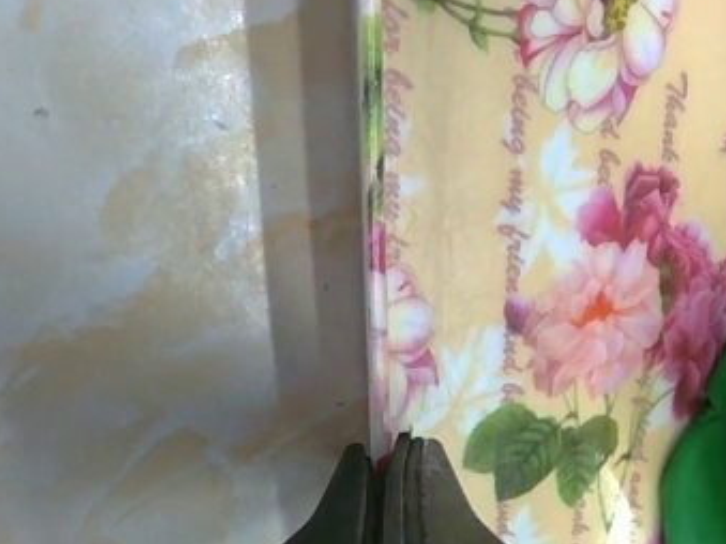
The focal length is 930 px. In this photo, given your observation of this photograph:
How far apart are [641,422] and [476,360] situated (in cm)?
4.8

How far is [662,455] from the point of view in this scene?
189 millimetres

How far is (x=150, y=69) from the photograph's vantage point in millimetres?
119

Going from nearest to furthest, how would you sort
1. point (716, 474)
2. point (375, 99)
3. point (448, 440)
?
point (375, 99), point (448, 440), point (716, 474)

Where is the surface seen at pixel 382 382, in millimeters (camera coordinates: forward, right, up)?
(146, 3, -18)

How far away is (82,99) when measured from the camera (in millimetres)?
116

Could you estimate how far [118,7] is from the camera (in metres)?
0.115

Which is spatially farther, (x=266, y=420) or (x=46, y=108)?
(x=266, y=420)

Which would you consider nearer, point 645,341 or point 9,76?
point 9,76

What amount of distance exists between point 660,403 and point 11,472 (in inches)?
4.85

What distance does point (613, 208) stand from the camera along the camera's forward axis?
0.163 metres

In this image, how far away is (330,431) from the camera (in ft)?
0.489

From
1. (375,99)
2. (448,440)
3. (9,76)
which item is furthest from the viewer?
(448,440)

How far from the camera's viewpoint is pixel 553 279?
161mm

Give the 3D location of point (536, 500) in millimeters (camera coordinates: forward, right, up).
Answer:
(174, 33, -44)

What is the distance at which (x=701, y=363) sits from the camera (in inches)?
7.36

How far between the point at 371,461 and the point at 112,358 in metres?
0.040

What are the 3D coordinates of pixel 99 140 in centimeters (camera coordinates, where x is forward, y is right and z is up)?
(11.8, -3.3, 1.6)

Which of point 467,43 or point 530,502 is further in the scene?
point 530,502

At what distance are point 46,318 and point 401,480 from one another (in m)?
0.052

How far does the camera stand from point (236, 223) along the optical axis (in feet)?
0.430

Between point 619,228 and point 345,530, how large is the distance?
86mm

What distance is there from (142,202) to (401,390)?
0.053 m
